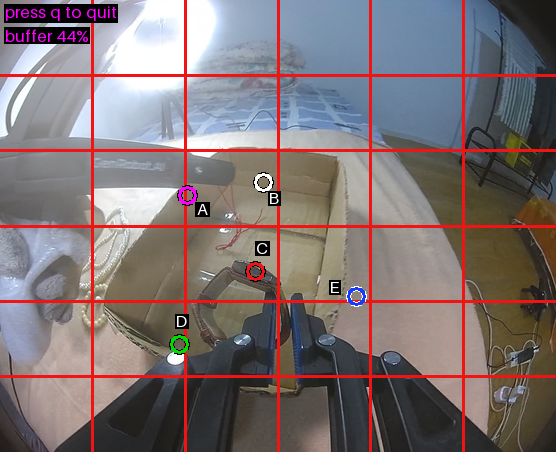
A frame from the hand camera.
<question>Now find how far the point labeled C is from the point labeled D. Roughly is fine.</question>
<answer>around 113mm</answer>
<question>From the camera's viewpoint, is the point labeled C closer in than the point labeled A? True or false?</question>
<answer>true</answer>
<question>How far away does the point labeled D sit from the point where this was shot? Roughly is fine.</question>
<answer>around 161mm</answer>
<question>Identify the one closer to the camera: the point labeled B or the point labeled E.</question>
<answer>the point labeled E</answer>
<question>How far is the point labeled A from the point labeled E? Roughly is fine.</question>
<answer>around 214mm</answer>
